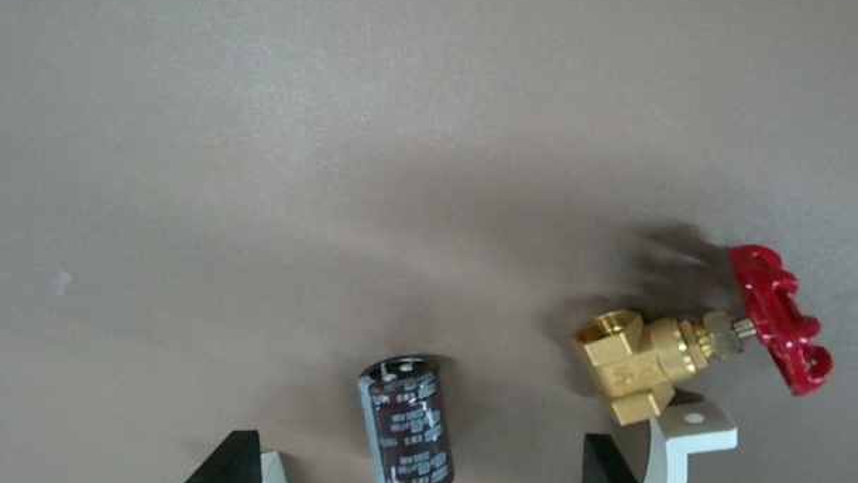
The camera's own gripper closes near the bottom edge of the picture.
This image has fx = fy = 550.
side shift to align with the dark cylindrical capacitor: left 0.009 metres
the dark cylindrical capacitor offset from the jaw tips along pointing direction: 0.026 metres
